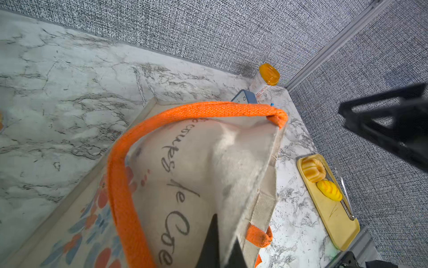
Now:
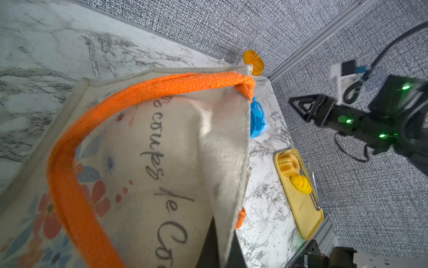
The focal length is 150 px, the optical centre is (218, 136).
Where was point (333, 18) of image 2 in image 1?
[347, 25]
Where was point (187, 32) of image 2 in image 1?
[209, 55]
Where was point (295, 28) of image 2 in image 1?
[307, 39]
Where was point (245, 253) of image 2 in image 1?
[273, 255]
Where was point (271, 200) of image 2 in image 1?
[297, 205]
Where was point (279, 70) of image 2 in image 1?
[296, 79]
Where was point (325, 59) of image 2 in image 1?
[342, 63]
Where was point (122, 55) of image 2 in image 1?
[159, 78]
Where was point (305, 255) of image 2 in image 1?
[341, 266]
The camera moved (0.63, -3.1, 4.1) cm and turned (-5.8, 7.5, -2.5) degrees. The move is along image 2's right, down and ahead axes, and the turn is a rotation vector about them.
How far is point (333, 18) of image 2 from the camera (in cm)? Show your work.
Match in image 1: (347, 25)
Lens distortion: small, but non-square pixels can throw off triangulation
Depth by eye ≈ 63.4 cm
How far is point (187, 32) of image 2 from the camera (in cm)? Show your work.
Match in image 1: (209, 55)
Lens distortion: small, but non-square pixels can throw off triangulation
Depth by eye ≈ 50.4 cm
